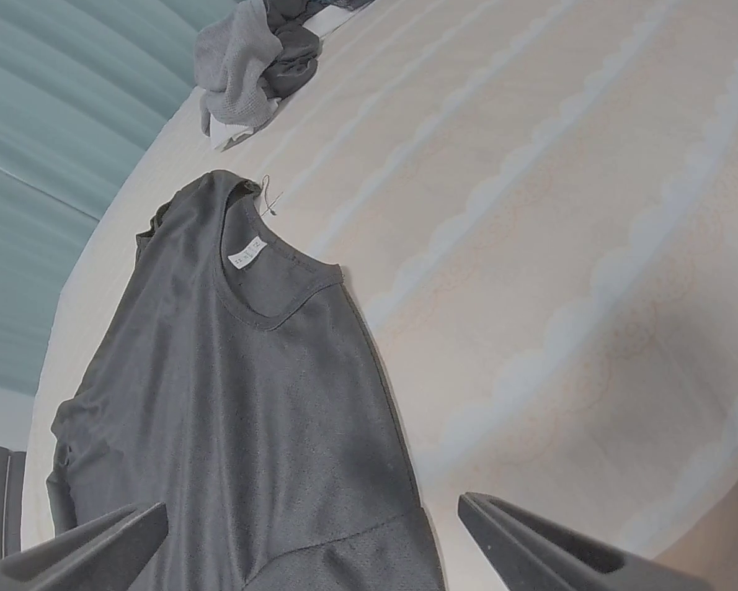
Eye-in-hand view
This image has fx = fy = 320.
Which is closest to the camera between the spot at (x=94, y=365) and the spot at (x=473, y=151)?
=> the spot at (x=473, y=151)
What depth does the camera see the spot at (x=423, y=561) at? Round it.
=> 0.10 metres
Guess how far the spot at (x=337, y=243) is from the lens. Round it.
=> 0.21 metres
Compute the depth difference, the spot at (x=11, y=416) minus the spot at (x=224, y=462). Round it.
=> 1.11 metres
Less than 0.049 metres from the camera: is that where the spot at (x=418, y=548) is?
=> no
